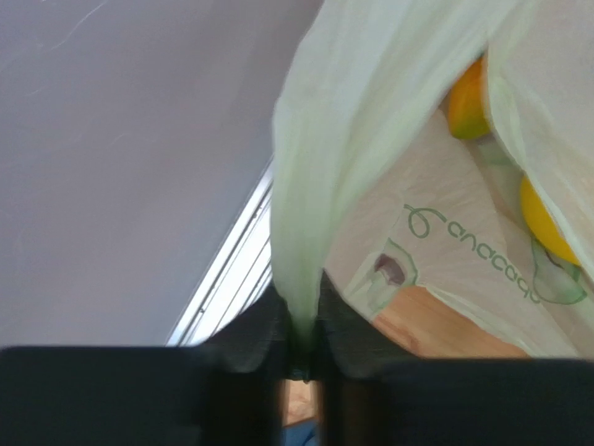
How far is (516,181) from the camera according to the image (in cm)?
27.1

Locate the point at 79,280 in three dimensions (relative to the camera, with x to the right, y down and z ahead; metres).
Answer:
(-0.186, 0.049, 0.345)

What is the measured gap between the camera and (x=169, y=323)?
1.080 feet

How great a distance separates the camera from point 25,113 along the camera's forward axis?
13.95 inches

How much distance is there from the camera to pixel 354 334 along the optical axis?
8.8cm

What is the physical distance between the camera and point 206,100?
0.323 m

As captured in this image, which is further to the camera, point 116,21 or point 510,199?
point 116,21

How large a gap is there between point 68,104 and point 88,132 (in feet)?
0.103

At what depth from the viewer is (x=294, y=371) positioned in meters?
0.114

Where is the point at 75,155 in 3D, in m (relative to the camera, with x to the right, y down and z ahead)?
(-0.189, -0.057, 0.345)

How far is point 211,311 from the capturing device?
323mm

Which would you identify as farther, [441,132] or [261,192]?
[261,192]

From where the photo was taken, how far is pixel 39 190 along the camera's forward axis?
35.2 cm

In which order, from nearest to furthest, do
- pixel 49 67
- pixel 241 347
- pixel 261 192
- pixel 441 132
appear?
pixel 241 347 → pixel 441 132 → pixel 261 192 → pixel 49 67

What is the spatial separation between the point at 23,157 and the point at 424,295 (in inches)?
14.02

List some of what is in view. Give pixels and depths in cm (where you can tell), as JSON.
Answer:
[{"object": "yellow fruit", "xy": [542, 223], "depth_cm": 24.8}, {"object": "bag", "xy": [340, 139]}, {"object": "orange fruit", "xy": [468, 98], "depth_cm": 24.5}]

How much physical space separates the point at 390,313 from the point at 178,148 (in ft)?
0.691

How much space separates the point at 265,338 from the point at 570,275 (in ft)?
0.844
